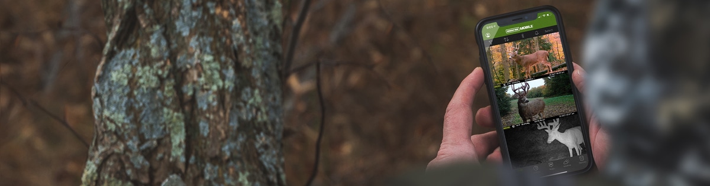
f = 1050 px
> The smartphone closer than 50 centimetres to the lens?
nope
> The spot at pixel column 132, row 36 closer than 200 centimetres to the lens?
yep
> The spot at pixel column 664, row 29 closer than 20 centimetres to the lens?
nope
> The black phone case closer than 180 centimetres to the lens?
yep
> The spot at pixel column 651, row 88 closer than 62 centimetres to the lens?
yep
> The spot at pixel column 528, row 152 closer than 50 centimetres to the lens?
nope
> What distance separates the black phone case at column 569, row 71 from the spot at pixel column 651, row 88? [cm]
45
